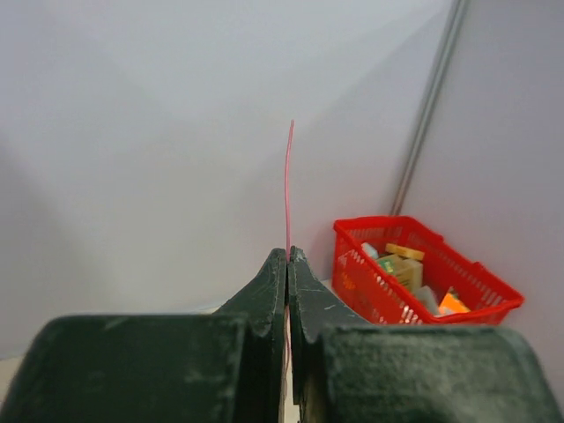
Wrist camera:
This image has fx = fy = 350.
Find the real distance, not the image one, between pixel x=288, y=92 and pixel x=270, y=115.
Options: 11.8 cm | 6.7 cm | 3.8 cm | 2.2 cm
6.7 cm

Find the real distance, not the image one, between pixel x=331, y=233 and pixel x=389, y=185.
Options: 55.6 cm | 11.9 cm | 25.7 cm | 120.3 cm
25.7 cm

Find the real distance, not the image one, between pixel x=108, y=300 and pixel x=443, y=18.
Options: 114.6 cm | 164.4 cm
114.6 cm

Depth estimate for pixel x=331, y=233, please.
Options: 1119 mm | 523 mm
1119 mm

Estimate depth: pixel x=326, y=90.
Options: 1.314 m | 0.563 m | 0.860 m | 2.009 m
0.860 m

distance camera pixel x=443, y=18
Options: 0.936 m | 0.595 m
0.936 m

